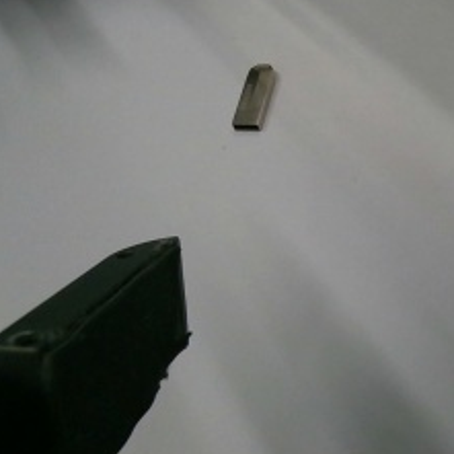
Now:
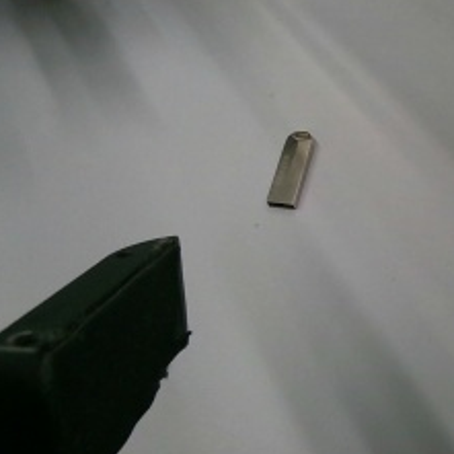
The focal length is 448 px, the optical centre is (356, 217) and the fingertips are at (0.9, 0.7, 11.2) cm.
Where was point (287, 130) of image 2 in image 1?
[250, 64]
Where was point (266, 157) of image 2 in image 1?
[230, 88]
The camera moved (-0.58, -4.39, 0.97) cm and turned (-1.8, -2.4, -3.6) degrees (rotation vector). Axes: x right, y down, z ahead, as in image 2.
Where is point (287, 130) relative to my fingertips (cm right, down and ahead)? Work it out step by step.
Same point in image 1: (250, 64)
Lens distortion: small
Corrected for the turn = (250, 64) rotated by (1.8, 2.4, 3.6) degrees = (279, 44)
Parallax in y = 44 - 130 = -86 px
Pixels from centre = 44 - 217 = -173 px
Depth = (focal length * move down - pixels from centre * move ahead) / parallax = (448 * (-4.39) - (-173) * 0.97) / (-86) = (-1966.72 - (-167.81)) / (-86) = -1798.91 / (-86) = 20.9 cm
Right of the camera = (x - centre x) * depth / focal length = (287 - 356) * 20.9 / 448 = -3.2 cm
Down from the camera = (y - centre y) * depth / focal length = (130 - 217) * 20.9 / 448 = -4.1 cm
Offset = (right, down, depth) - fingertips = (-3.2, -4.1, 20.9) - (0.9, 0.7, 11.2) = (-4.1, -4.8, 9.7) cm
Is that point where the fingertips would close? no
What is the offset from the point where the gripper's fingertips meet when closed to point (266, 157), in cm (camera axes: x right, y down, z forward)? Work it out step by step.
Same point in image 1: (230, 88)
Lens distortion: small
Corrected for the turn = (230, 88) rotated by (1.8, 2.4, 3.6) degrees = (258, 67)
Parallax in y = 67 - 157 = -90 px
Pixels from centre = 67 - 217 = -150 px
Depth = (focal length * move down - pixels from centre * move ahead) / parallax = (448 * (-4.39) - (-150) * 0.97) / (-90) = (-1966.72 - (-145.5)) / (-90) = -1821.22 / (-90) = 20.2 cm
Right of the camera = (x - centre x) * depth / focal length = (266 - 356) * 20.2 / 448 = -4.1 cm
Down from the camera = (y - centre y) * depth / focal length = (157 - 217) * 20.2 / 448 = -2.7 cm
Offset = (right, down, depth) - fingertips = (-4.1, -2.7, 20.2) - (0.9, 0.7, 11.2) = (-5.0, -3.4, 9.0) cm
Is that point where the fingertips would close? no
